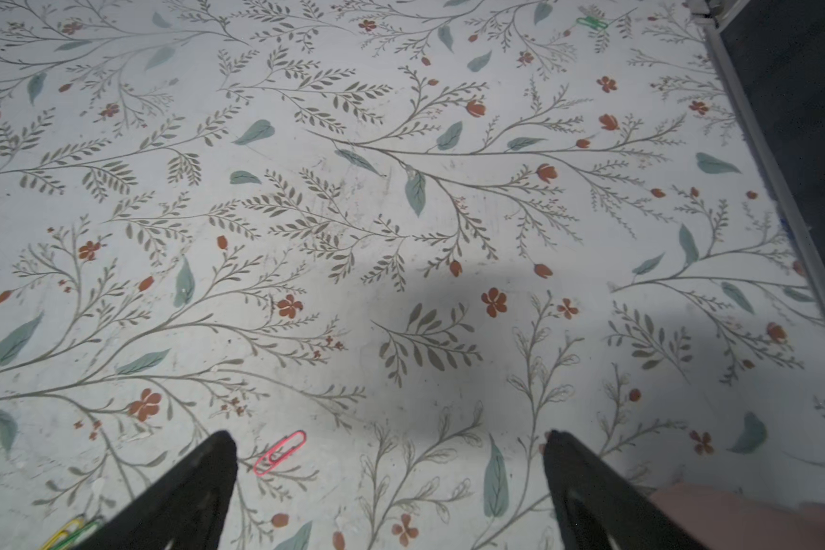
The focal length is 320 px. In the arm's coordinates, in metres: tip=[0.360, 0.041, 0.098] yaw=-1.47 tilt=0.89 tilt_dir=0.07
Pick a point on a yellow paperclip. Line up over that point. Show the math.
Yellow paperclip: at (76, 522)
Spot straight below the gripper: (390, 439)
Offset right in the image: about -0.154 m
Offset up in the image: about -0.036 m
Image right, in the arm's axes = (cos(yaw), sin(yaw)) = (cos(-1.47), sin(-1.47)) = (0.101, -0.995)
Image up, in the arm's axes = (-sin(yaw), cos(yaw)) = (0.995, 0.101)
Move = offset right * image right + offset up * image up = -0.154 * (0.101, -0.995) + (-0.036) * (0.995, 0.101) = (-0.051, 0.150) m
Target = tip + move = (0.360, 0.041) + (-0.051, 0.150) = (0.309, 0.191) m
Distance to move = sqrt((-0.051)^2 + 0.150^2) = 0.158 m
Lined up before the move (within 0.02 m)? 0.158 >= 0.02, so no
